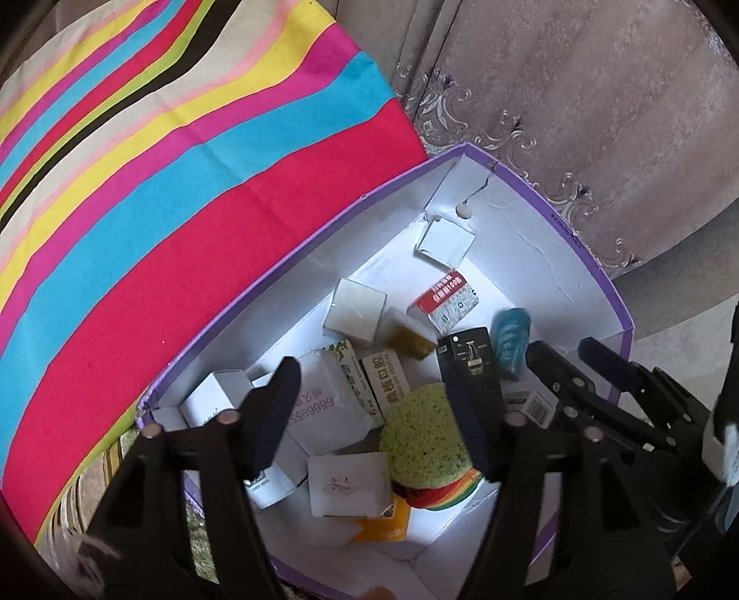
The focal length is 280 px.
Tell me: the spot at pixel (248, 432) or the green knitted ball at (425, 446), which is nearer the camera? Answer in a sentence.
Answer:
Looking at the spot at pixel (248, 432) and the green knitted ball at (425, 446), what sits nearer the lens is the spot at pixel (248, 432).
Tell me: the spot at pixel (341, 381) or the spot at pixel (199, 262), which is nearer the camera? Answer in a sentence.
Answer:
Looking at the spot at pixel (341, 381) and the spot at pixel (199, 262), what sits nearer the lens is the spot at pixel (199, 262).
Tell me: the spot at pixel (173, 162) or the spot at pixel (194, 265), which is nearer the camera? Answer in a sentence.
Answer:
Looking at the spot at pixel (173, 162) and the spot at pixel (194, 265), what sits nearer the lens is the spot at pixel (194, 265).
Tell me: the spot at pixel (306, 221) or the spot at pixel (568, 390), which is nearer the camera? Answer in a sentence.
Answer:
Looking at the spot at pixel (306, 221) and the spot at pixel (568, 390), what sits nearer the lens is the spot at pixel (568, 390).
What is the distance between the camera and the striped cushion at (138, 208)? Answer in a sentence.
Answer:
In this image, the depth of the striped cushion at (138, 208) is roughly 13.7 centimeters.
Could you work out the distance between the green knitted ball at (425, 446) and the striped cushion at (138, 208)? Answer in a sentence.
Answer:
A straight line from the green knitted ball at (425, 446) to the striped cushion at (138, 208) would be 24.9 centimeters long.
